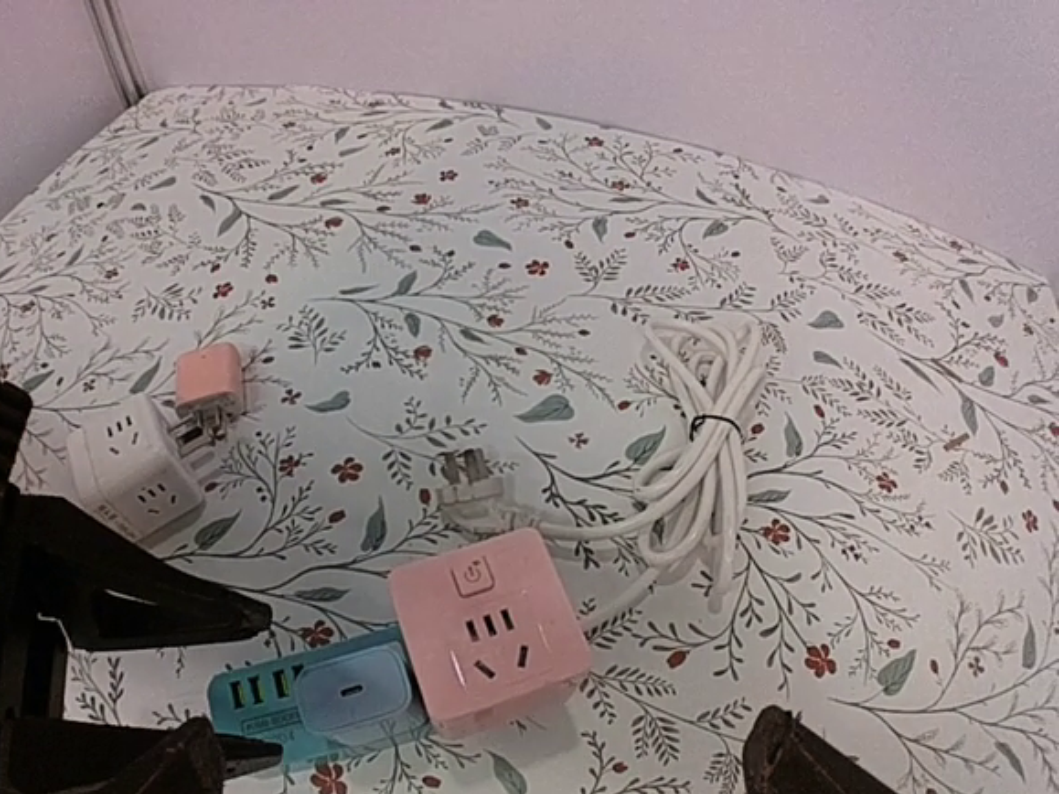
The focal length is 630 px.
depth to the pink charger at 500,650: 20.2 cm
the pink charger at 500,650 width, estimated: 5.8 cm
